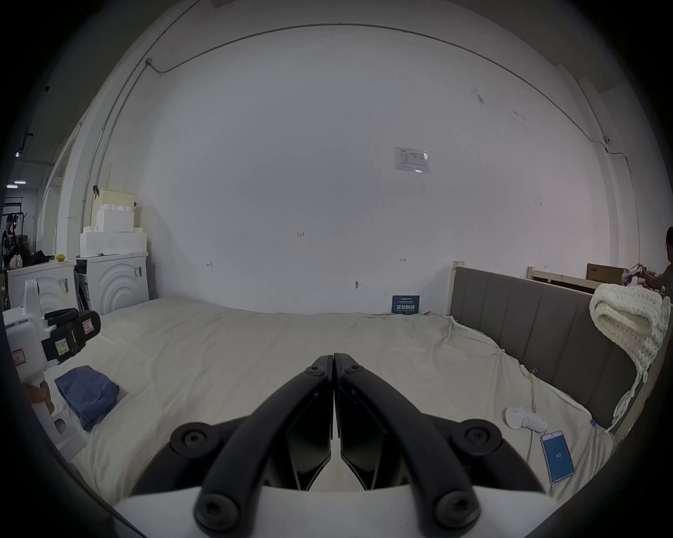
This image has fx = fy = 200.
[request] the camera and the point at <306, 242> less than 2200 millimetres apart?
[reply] Yes
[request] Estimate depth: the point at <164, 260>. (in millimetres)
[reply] 1185 millimetres
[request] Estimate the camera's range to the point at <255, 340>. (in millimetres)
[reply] 734 millimetres
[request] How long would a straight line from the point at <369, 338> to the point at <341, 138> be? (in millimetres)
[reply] 1147 millimetres
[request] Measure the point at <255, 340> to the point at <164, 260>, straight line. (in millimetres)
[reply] 1176 millimetres
